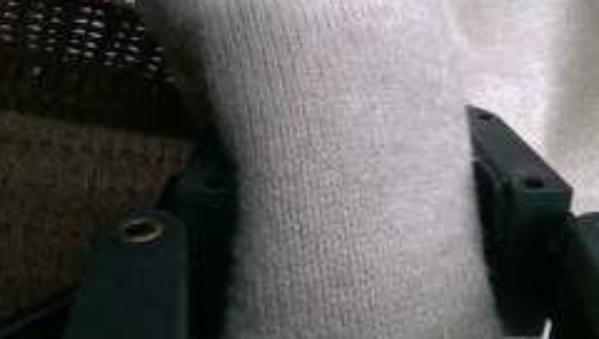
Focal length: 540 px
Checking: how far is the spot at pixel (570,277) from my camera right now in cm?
The depth is 7 cm.
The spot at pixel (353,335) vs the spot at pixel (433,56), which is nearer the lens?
The nearer one is the spot at pixel (353,335).
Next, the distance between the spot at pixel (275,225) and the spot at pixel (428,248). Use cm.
2 cm or so.
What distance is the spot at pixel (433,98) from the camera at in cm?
It's roughly 9 cm from the lens.
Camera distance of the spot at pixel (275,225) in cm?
Estimated at 8 cm.
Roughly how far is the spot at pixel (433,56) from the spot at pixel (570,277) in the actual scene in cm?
Looks like 4 cm.
